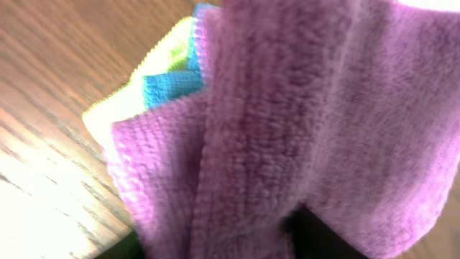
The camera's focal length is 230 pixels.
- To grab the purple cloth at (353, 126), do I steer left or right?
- Right.
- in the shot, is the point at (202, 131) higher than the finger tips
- Yes.
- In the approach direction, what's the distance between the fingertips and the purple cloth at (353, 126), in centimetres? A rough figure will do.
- ~3 cm.
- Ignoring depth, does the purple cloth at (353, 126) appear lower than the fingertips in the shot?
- No.
